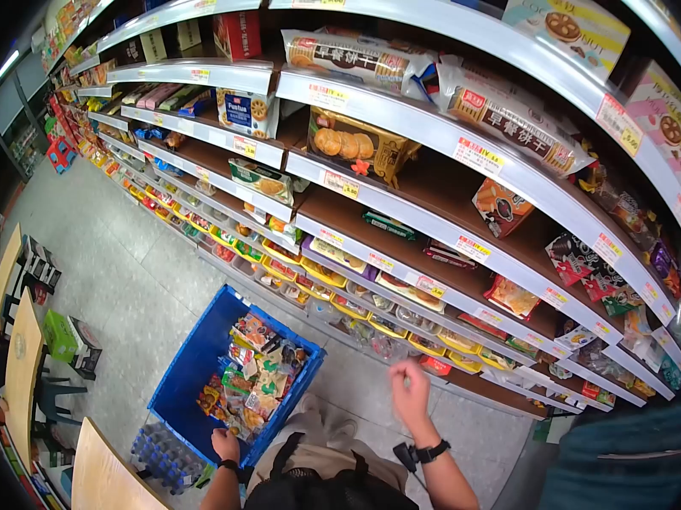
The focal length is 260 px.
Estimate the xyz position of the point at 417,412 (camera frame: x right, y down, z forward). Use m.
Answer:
(0.137, 0.287, 0.399)

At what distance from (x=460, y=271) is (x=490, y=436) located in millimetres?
1511

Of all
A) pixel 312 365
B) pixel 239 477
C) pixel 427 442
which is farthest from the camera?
pixel 312 365

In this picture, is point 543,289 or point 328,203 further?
point 328,203

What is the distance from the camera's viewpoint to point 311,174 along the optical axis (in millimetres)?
482

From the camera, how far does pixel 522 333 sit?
54.6cm

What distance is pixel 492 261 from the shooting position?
0.41m

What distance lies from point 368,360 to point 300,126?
4.366 ft

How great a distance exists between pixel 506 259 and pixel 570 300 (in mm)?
186

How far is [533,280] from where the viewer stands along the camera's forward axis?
15.43 inches

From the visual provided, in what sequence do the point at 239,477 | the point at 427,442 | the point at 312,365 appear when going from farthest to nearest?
the point at 312,365
the point at 239,477
the point at 427,442

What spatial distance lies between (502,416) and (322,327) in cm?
139.6

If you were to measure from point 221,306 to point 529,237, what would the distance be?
3.124 feet

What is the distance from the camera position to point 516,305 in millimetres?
525

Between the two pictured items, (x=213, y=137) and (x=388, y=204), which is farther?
(x=213, y=137)

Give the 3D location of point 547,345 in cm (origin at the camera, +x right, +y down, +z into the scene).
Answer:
(57.1, 25.0, 52.9)

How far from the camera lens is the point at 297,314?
4.918 ft

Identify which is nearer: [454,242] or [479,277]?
[454,242]

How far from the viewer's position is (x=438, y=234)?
0.43m

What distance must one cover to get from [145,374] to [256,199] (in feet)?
5.46

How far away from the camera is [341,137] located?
1.310 ft

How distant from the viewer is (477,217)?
43.2 centimetres

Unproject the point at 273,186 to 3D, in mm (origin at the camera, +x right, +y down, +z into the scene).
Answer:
(-165, -169, 618)
